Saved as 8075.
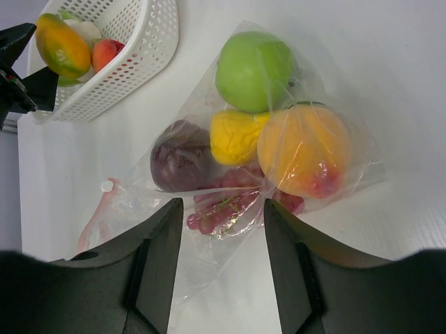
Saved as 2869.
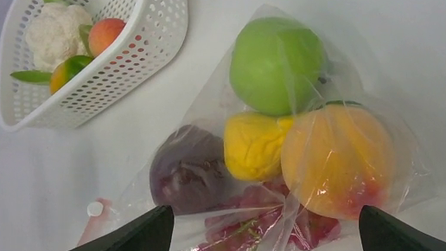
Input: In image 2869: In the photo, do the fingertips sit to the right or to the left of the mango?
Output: left
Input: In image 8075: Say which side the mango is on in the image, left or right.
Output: left
